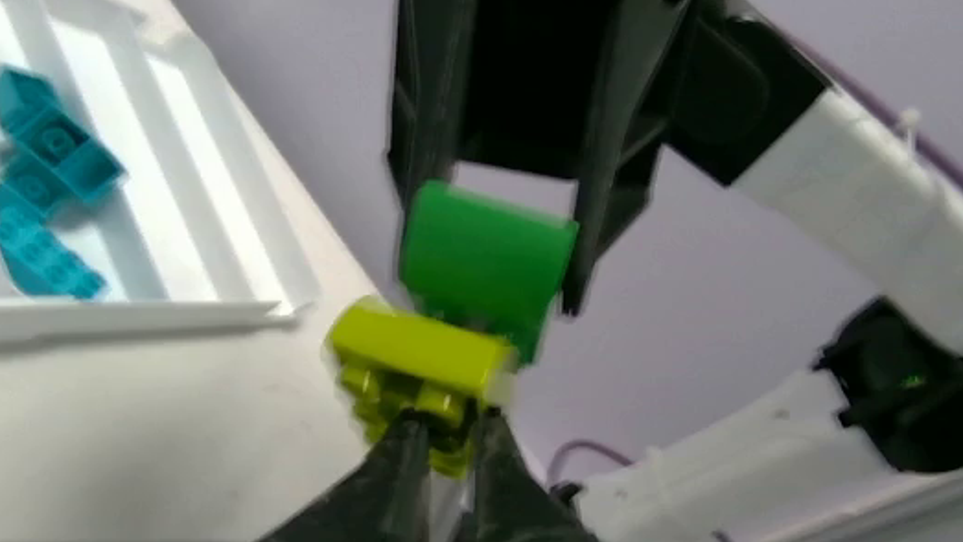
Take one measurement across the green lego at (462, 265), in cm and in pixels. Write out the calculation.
Physical size: about 3.1 cm
Opposite edges: (402, 247), (554, 293)
Apparent size = sqrt((554 - 402)^2 + (293 - 247)^2) = 159 px
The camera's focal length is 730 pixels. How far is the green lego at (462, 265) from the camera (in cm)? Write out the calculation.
Depth = focal length * physical size / apparent size = 730 * 3.1 / 159 = 14.2 cm
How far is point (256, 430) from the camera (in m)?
0.50
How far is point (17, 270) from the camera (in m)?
0.38
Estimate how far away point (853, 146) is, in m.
0.31
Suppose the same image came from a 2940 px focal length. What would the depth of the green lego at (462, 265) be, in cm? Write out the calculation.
Depth = focal length * physical size / apparent size = 2940 * 3.1 / 159 = 57.3 cm
